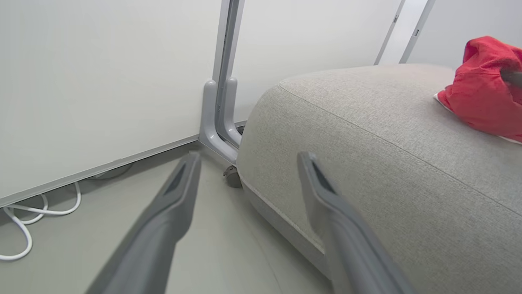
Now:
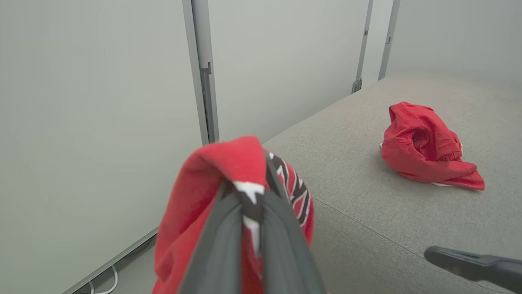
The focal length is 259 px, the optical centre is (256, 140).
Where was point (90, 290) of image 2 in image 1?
[43, 206]
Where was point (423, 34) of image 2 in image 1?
[454, 33]
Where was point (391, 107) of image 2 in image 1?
[471, 42]
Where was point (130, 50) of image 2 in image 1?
out of view
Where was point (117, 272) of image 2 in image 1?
[81, 194]
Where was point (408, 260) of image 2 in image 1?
[484, 207]
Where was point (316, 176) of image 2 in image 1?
[364, 107]
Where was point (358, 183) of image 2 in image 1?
[417, 121]
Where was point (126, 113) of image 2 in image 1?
out of view
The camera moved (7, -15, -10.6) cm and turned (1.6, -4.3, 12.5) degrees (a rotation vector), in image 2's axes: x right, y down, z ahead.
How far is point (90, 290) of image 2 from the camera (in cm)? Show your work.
Match in image 1: (43, 206)
Lens distortion: too large to triangulate
Estimated depth ≈ 67.1 cm
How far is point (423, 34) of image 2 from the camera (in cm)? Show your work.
Match in image 1: (454, 33)
Lens distortion: too large to triangulate
Estimated depth ≈ 121.7 cm
